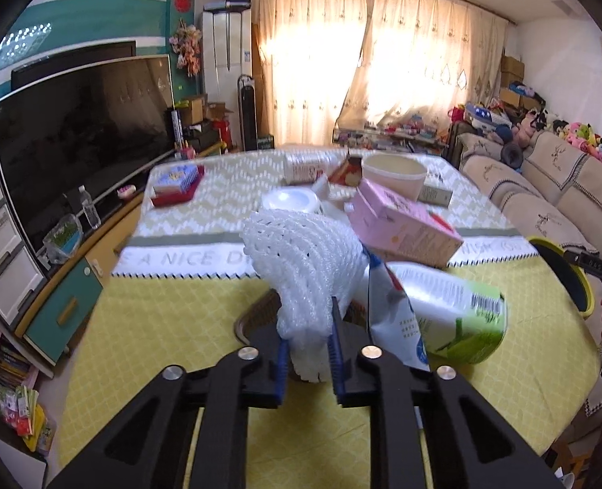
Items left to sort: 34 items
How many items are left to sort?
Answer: There are 34 items left to sort.
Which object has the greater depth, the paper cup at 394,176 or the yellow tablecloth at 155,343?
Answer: paper cup
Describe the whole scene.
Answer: A black gripper with blue fingertips holds white foam packaging above a table with a yellow and patterned cloth, where a pink carton, a green-and-white container and other items lie. A large TV stands on the left and a beige sofa with plush toys is on the right. Light comes through the curtains at the back.
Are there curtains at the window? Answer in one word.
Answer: Yes
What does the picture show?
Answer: A black gripper holds a piece of white foam packaging over a cluttered table in a living room.
